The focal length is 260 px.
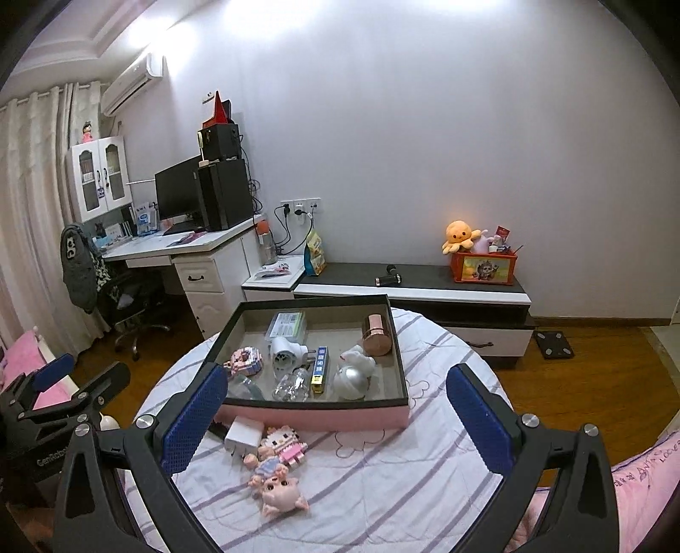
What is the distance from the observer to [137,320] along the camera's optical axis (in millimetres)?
1639

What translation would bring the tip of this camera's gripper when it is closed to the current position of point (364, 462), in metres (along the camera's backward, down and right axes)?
(-0.120, 0.155, 0.032)

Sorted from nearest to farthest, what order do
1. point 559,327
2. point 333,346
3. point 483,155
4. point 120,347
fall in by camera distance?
1. point 333,346
2. point 483,155
3. point 559,327
4. point 120,347

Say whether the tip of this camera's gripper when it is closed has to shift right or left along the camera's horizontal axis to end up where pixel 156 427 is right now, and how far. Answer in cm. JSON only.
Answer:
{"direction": "left", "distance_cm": 5.8}

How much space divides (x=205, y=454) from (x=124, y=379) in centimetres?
19.9

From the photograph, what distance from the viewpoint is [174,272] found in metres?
2.03

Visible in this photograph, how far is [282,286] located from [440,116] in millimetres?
1189

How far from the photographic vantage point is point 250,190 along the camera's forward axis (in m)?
1.48

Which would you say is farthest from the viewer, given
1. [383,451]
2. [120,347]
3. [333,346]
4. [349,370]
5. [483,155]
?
[120,347]

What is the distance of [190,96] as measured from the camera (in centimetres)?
123.0

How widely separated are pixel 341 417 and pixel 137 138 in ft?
8.32

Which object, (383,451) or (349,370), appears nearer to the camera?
(383,451)

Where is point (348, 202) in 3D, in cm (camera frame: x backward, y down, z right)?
(-137.8, -48.5, 7.5)

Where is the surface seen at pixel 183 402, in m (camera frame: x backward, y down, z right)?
(-0.076, 0.039, -0.054)

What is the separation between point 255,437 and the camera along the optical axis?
0.26 meters

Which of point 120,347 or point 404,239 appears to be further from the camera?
point 120,347

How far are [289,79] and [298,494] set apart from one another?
1.66m

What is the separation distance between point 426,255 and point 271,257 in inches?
35.39

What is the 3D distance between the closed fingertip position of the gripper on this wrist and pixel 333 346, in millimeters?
310

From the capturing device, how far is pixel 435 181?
1.20 meters

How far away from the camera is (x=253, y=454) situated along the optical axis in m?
0.23

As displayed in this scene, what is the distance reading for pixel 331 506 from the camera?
202mm

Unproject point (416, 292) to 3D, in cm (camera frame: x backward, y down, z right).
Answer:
(-116.4, 0.4, 37.4)

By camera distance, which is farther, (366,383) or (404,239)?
(404,239)

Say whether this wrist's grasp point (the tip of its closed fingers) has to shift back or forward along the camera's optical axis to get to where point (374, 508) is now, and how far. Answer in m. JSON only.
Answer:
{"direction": "forward", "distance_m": 0.066}

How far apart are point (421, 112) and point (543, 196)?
809mm

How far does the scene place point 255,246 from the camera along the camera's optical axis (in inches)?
57.46
